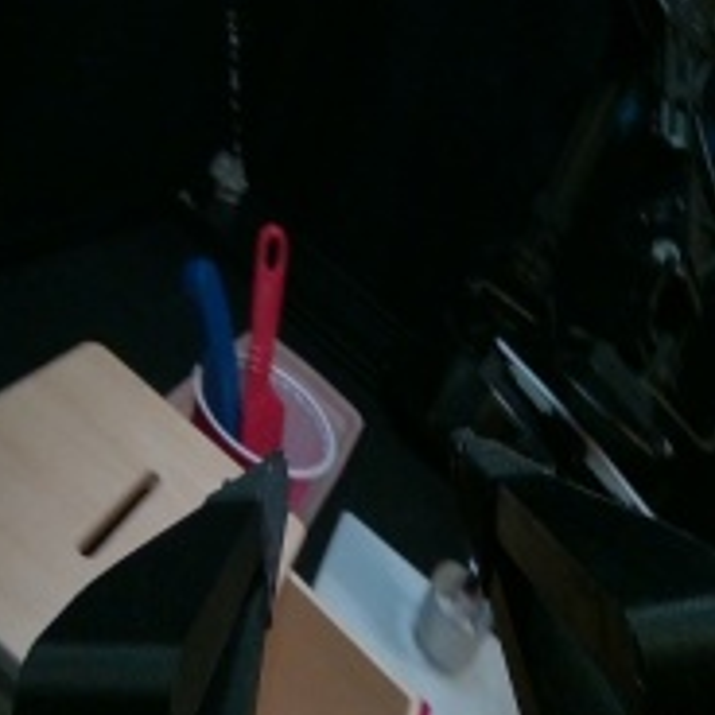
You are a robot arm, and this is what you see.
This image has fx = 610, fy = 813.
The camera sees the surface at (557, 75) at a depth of 88.4 centimetres.
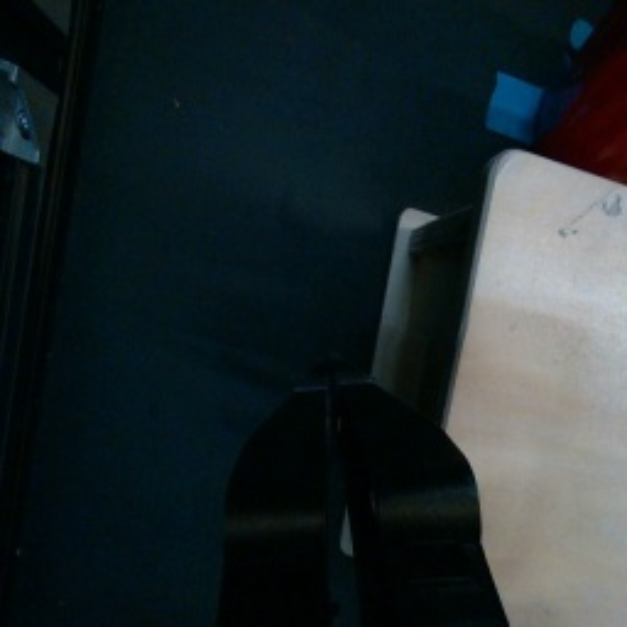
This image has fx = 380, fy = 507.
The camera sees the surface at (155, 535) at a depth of 32.2 centimetres.
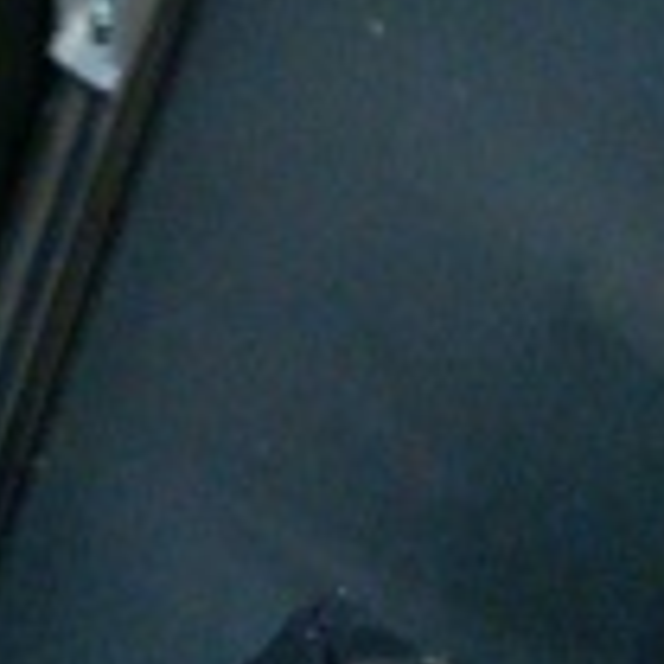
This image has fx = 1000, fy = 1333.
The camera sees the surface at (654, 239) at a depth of 33.7 centimetres.
